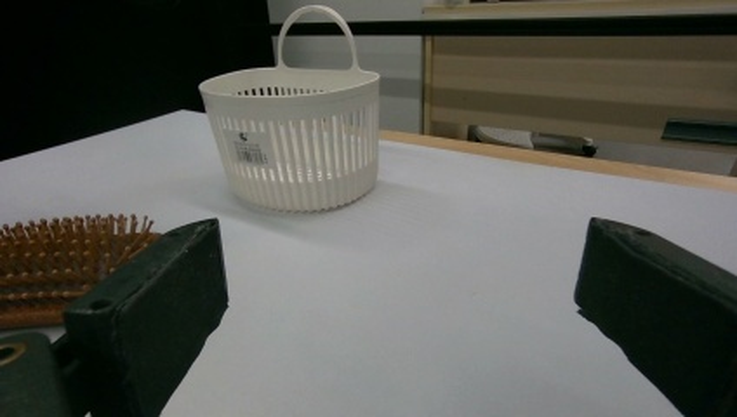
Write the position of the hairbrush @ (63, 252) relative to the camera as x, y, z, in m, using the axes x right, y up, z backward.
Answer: -0.189, -0.028, -0.233
